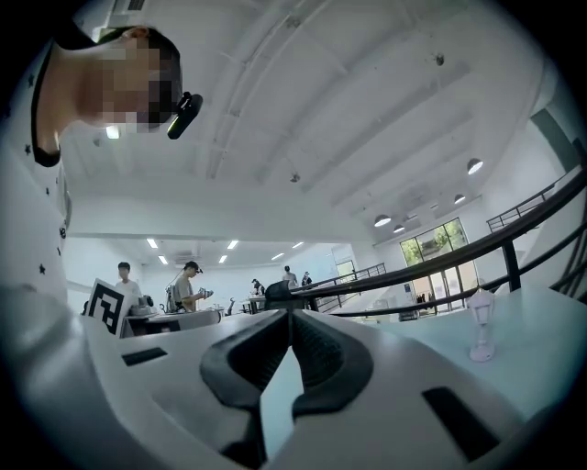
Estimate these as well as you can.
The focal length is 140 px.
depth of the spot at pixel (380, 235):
6.20 m
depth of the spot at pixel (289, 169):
3.04 m
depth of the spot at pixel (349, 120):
2.10 m
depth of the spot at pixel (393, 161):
3.19 m
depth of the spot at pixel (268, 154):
2.52 m
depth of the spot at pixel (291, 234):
3.37 m
